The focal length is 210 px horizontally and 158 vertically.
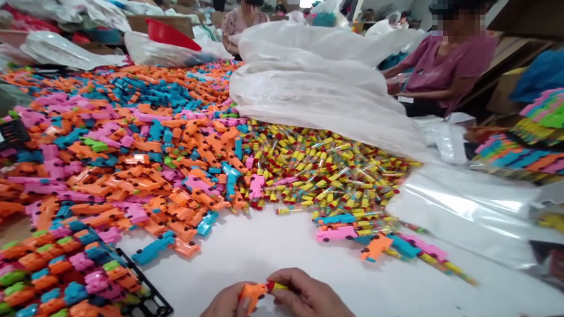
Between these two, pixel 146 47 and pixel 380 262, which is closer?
pixel 380 262

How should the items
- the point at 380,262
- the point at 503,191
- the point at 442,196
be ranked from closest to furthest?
the point at 380,262 → the point at 442,196 → the point at 503,191

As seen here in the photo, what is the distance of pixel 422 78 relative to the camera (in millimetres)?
1334

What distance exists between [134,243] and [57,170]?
287mm

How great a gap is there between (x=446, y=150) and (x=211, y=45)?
1789mm

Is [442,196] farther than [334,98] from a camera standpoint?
No

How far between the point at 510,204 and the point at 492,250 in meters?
0.206

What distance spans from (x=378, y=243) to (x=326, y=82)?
652 millimetres

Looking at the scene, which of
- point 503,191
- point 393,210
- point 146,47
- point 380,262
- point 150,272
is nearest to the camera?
point 150,272

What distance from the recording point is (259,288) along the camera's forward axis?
24.7cm

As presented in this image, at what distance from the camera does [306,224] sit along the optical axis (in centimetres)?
43.2

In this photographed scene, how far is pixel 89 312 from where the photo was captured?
152 millimetres

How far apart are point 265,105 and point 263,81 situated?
0.437ft

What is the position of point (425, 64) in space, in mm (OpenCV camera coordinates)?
(763, -652, 1331)

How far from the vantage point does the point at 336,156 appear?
526mm

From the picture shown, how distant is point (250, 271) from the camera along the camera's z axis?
12.57 inches

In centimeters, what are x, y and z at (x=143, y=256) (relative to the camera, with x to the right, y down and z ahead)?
(-23.5, 22.0, 31.1)

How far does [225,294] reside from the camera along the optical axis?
22.1 centimetres

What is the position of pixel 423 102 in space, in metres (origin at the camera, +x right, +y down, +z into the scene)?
(0.599, -0.305, 1.019)

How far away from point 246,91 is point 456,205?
650 millimetres

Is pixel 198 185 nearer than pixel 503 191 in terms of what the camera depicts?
Yes

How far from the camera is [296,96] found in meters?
0.636

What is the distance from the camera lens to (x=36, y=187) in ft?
1.321
